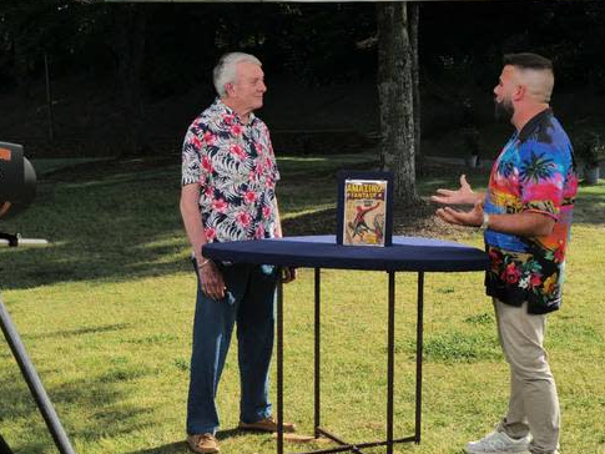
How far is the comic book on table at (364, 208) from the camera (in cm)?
435.5
